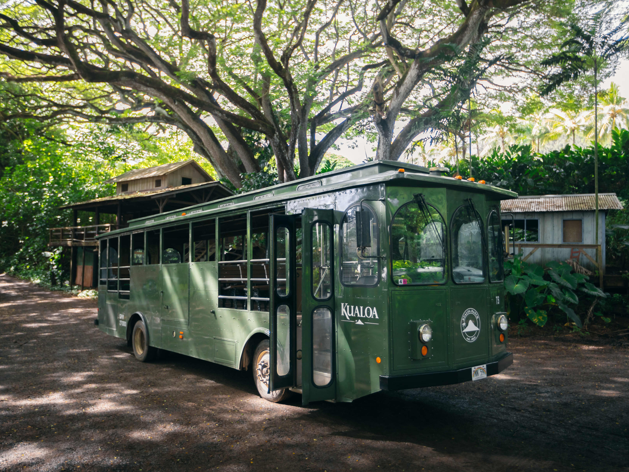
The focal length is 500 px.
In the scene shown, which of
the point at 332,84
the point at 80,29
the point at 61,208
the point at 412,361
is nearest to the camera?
the point at 412,361

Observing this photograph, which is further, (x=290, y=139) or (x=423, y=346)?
(x=290, y=139)

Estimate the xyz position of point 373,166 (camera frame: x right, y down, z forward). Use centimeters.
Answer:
(67, -80, 578)

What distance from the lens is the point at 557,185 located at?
19.9 metres

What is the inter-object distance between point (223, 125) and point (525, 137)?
111 feet

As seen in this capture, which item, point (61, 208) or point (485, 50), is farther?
point (61, 208)

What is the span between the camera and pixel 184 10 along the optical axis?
13.6 meters

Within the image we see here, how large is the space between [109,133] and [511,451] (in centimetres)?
2709

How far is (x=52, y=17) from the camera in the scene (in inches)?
594

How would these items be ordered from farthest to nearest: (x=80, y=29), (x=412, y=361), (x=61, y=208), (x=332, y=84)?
(x=61, y=208)
(x=332, y=84)
(x=80, y=29)
(x=412, y=361)

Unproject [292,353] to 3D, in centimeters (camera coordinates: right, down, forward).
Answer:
(-26, 140, 598)

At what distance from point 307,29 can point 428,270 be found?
13171 mm

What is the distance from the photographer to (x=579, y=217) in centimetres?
1490

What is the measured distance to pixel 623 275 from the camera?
13313 mm

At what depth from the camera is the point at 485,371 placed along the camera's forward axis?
571cm

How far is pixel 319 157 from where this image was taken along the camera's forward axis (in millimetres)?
18833

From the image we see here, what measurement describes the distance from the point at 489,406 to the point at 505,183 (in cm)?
1435

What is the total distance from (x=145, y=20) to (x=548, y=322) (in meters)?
15.2

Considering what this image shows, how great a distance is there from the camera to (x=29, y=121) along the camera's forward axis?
68.4 feet

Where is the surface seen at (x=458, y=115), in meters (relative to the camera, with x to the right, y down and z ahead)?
(4.44, -3.70, 15.53)

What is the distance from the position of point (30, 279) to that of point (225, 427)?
25544mm

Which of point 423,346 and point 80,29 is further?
point 80,29

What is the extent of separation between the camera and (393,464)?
4.58 m
